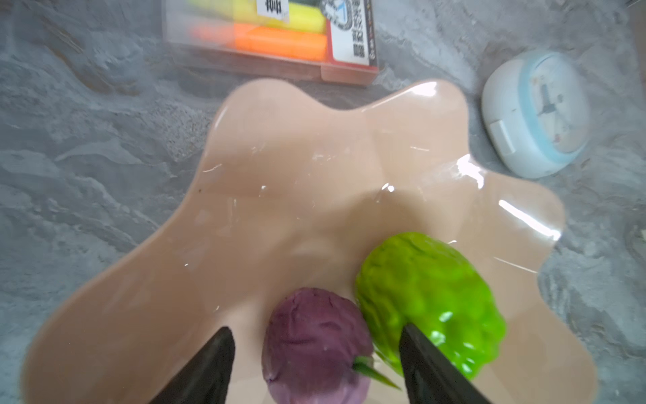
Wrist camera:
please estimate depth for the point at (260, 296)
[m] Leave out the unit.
0.127
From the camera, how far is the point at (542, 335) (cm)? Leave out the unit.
14.4
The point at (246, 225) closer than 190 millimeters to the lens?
yes
